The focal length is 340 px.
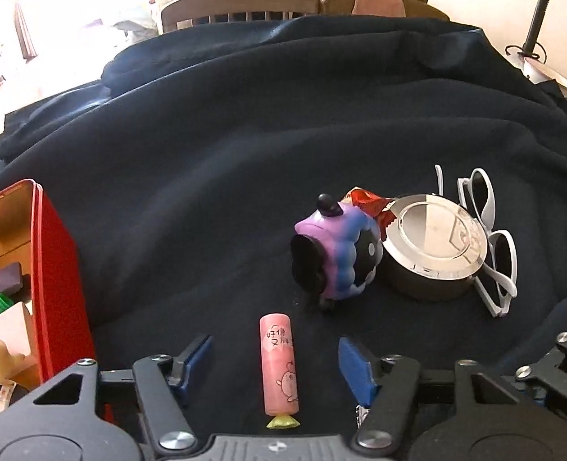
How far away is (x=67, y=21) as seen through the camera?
2953 mm

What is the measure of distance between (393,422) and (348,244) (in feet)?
0.350

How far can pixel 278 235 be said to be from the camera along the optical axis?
22.3cm

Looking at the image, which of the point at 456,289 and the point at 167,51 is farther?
the point at 167,51

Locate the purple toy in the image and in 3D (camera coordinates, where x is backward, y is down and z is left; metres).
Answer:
(337, 257), at (-0.162, 0.013, -0.026)

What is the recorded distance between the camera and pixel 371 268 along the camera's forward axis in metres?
0.172

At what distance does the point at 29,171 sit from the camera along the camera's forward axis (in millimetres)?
231

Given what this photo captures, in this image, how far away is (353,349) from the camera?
0.381 ft

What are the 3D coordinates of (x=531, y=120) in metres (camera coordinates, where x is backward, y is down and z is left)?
(-0.320, -0.145, -0.306)

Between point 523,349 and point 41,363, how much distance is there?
0.255m

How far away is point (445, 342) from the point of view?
17.6 centimetres

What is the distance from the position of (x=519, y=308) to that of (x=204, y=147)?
0.899 feet

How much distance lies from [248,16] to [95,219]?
895 mm

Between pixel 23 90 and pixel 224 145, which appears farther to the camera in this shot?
pixel 23 90

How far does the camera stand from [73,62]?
2672 millimetres

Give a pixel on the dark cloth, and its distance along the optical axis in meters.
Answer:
[235,149], 0.256 meters

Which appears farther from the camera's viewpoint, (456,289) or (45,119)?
(45,119)

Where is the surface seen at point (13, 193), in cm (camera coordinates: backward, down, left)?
(-17.6, -3.0, 18.4)

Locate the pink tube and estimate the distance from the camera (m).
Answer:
(279, 366), 0.156 m

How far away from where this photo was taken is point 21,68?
294.1 cm
